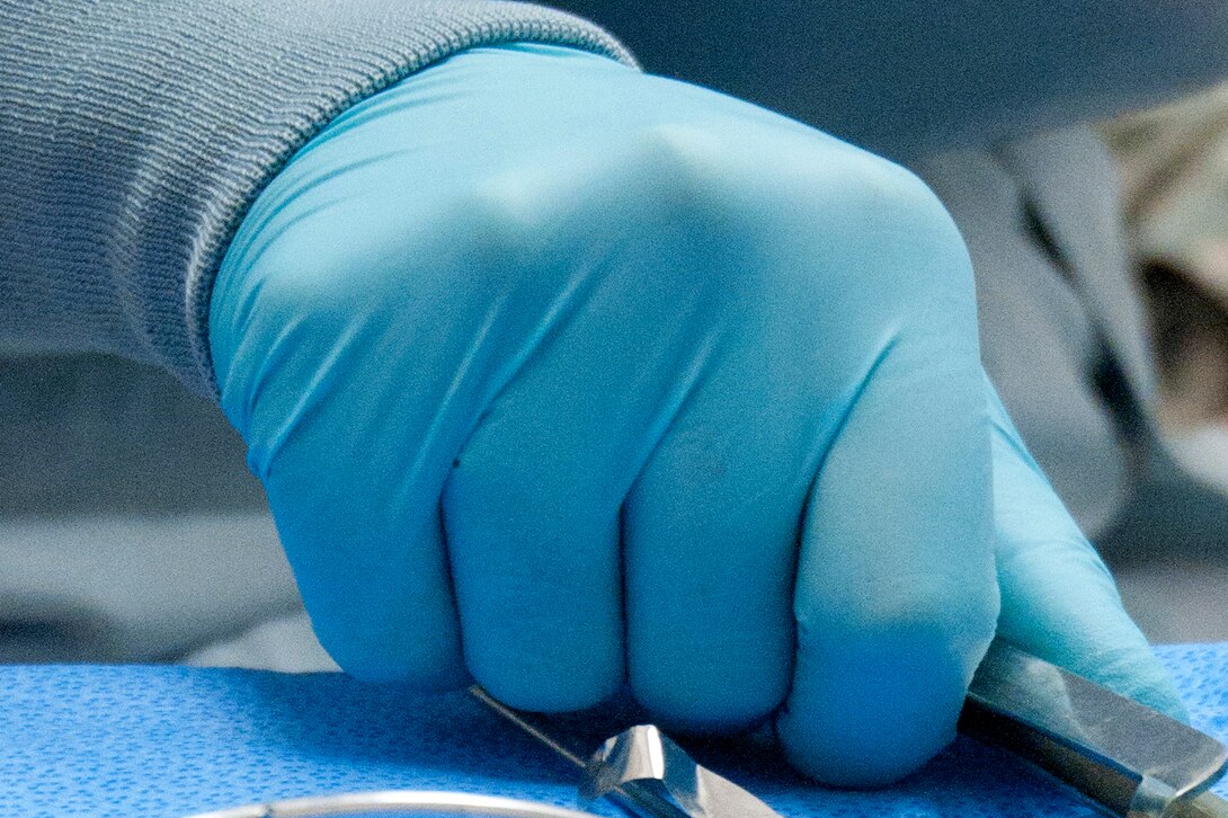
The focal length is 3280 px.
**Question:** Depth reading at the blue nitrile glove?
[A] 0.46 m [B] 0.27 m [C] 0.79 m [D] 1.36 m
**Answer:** A

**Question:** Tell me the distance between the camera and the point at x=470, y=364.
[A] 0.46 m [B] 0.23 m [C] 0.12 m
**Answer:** A

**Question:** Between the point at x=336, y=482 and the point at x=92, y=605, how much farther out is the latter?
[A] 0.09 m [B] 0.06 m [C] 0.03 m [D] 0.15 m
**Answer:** D

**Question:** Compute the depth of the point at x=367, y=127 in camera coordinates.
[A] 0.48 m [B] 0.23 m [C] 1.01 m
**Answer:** A

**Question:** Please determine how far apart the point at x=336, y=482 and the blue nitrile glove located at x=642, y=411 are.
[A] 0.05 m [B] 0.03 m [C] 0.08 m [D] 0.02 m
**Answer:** A

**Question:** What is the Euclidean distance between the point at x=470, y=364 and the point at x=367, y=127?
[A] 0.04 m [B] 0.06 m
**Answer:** A

